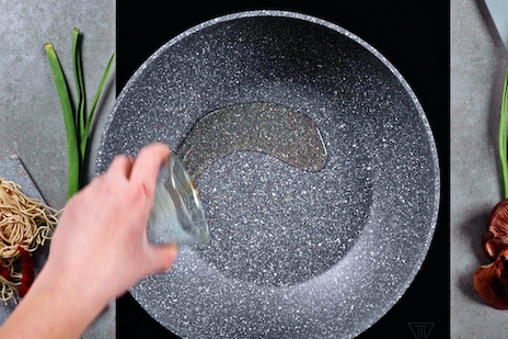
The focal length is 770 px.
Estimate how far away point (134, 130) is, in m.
0.661
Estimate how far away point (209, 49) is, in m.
0.680
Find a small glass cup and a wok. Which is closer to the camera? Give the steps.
Small glass cup: at (176, 208), depth ≈ 58.5 cm
Wok: at (274, 205), depth ≈ 68.3 cm
Comparison: 58.5 < 68.3
Closer to the camera: small glass cup
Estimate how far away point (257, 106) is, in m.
0.696
